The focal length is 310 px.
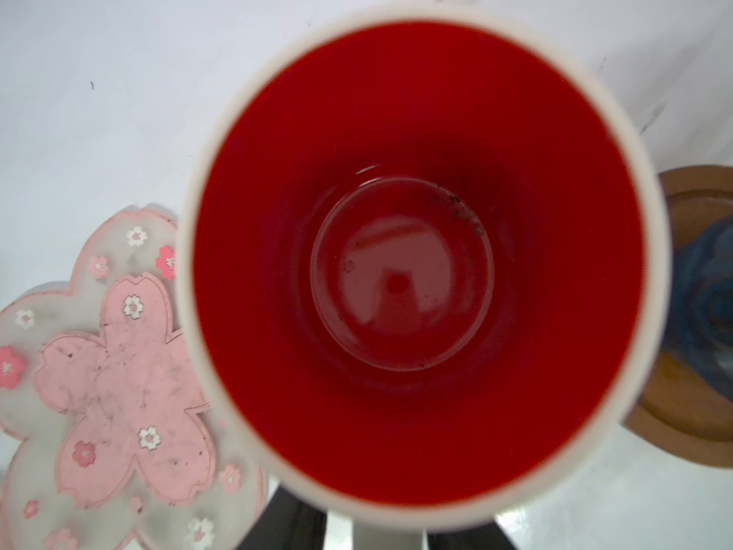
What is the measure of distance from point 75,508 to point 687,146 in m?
0.313

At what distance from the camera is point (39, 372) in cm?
15.1

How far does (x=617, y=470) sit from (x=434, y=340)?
92 millimetres

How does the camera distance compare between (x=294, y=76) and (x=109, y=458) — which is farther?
(x=109, y=458)

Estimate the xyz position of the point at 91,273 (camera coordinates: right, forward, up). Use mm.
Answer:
(-133, 151, 1)

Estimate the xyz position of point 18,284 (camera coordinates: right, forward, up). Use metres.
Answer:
(-0.173, 0.156, -0.004)

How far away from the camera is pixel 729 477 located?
12.5 cm

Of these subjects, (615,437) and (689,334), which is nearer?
(689,334)

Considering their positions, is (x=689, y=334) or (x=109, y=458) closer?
(x=689, y=334)

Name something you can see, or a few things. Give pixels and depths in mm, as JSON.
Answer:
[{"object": "brown disc", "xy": [705, 418], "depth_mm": 119}]

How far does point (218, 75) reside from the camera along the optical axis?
15.2 cm

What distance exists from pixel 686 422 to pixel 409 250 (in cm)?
12.4

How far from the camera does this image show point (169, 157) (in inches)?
5.98

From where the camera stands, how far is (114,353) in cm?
14.9

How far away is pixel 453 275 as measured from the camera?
0.125m

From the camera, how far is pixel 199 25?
0.154 metres

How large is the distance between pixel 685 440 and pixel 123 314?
24.3cm

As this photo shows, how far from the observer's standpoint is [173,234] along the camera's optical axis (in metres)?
0.148
